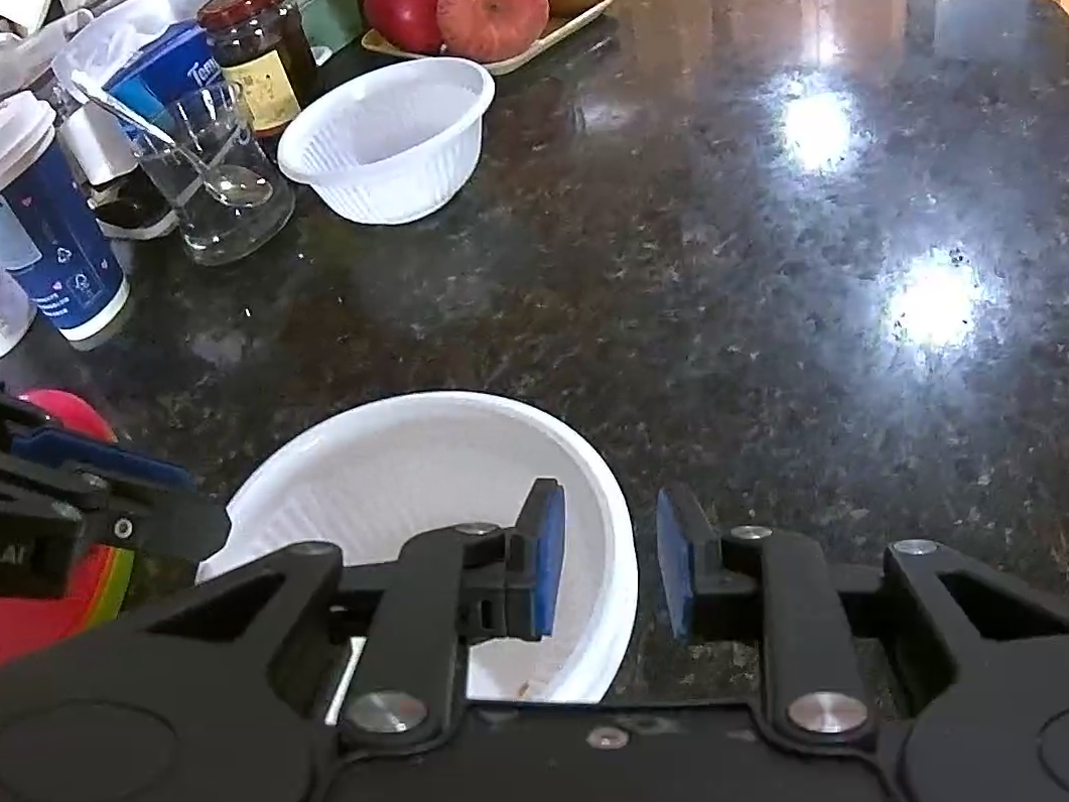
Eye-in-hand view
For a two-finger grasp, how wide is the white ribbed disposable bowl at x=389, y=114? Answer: 10.7 cm
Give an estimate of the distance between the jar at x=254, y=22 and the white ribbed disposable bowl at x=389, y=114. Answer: 11.4 cm
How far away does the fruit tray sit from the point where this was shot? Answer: 55.4 cm
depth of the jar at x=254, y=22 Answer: 42.7 cm
